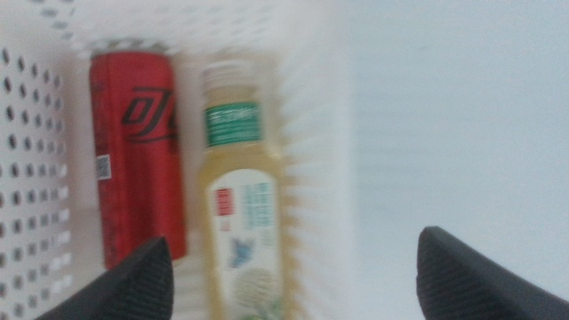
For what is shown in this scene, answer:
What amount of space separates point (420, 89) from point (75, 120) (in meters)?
0.292

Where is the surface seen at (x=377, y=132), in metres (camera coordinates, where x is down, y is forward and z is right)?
(-0.024, 0.363, 0.084)

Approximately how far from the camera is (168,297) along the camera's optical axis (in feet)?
0.384

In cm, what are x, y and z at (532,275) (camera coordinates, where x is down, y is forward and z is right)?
(10.6, 37.2, 22.8)

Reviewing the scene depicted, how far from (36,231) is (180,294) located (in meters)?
0.112

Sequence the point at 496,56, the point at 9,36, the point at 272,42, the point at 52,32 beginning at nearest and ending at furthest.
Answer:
the point at 9,36 < the point at 52,32 < the point at 272,42 < the point at 496,56

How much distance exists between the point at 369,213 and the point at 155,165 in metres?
0.187

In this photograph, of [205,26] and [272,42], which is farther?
[272,42]

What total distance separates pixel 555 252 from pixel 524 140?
0.355ft

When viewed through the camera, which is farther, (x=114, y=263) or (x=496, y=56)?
(x=496, y=56)

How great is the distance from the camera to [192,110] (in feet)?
1.032

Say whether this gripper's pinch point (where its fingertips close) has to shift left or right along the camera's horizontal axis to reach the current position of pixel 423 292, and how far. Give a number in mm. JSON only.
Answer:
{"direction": "right", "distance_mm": 36}

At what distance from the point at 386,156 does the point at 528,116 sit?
0.486ft

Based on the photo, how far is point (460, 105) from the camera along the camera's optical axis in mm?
377

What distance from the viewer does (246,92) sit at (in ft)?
0.909

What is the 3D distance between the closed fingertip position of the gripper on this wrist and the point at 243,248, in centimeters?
15.0

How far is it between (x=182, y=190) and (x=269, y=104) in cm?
10.5

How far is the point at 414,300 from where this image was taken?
0.353 metres

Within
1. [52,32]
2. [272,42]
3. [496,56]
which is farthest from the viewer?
[496,56]

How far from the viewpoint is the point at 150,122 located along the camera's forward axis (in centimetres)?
27.3

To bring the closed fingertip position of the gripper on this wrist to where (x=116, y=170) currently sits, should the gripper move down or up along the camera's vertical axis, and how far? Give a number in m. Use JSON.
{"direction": "up", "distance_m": 0.024}

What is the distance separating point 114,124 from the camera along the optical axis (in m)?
0.265

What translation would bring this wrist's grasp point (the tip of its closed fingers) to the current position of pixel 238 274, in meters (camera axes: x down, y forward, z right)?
(0.044, 0.145, -0.034)

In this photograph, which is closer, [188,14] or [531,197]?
[188,14]

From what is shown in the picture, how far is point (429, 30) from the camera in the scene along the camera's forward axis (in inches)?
14.95

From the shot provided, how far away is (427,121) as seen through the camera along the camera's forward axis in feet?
1.218

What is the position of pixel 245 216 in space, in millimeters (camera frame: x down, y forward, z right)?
(37, 264, -25)
